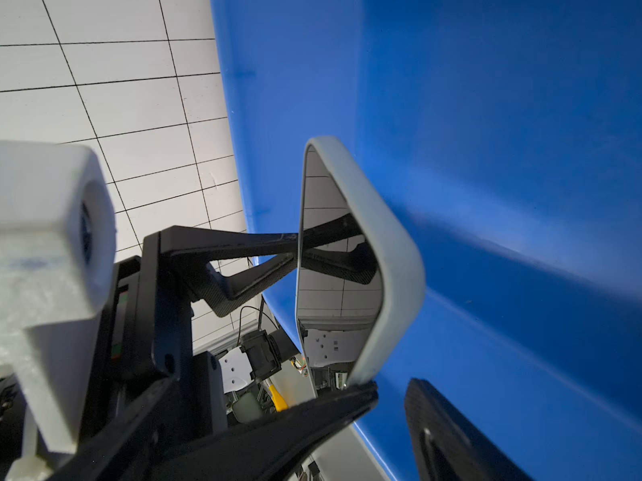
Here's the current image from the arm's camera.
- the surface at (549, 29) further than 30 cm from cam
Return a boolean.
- False
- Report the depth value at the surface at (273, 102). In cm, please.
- 22.3 cm
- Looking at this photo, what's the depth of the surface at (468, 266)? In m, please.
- 0.224 m
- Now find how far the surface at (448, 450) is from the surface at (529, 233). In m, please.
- 0.152 m
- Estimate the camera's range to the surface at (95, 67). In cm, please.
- 44.0 cm
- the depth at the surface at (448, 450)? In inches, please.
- 3.3 in
